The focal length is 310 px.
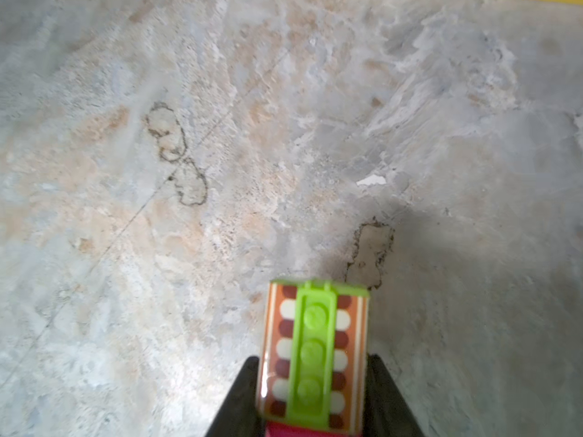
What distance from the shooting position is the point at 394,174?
0.409 ft

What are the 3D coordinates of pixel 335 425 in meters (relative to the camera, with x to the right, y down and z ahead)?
(0.010, 0.043, 0.073)

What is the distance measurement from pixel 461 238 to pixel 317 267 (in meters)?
0.056

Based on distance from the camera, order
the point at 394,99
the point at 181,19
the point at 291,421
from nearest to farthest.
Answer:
1. the point at 291,421
2. the point at 394,99
3. the point at 181,19

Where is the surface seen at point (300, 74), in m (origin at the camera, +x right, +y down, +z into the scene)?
(0.005, -0.063, 0.141)

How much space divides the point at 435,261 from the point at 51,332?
0.176 metres

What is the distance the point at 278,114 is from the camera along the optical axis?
141 mm

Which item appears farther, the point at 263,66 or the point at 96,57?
the point at 96,57

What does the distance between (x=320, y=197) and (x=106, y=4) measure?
167 mm

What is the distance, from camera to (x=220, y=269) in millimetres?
139

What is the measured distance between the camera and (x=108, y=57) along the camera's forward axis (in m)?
0.171

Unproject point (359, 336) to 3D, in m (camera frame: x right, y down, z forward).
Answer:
(0.017, 0.026, 0.075)

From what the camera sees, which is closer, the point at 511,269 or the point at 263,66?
the point at 511,269

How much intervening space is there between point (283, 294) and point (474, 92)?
0.109 metres

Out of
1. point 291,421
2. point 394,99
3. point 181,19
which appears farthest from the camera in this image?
point 181,19

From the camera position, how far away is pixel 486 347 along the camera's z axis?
10.9 centimetres

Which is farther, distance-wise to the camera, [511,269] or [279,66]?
[279,66]

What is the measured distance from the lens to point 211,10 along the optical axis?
158mm

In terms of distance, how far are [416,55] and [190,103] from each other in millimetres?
108

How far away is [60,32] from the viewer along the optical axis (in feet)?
0.603

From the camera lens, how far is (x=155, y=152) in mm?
155

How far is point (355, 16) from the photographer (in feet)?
0.451

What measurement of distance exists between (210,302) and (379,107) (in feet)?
0.351
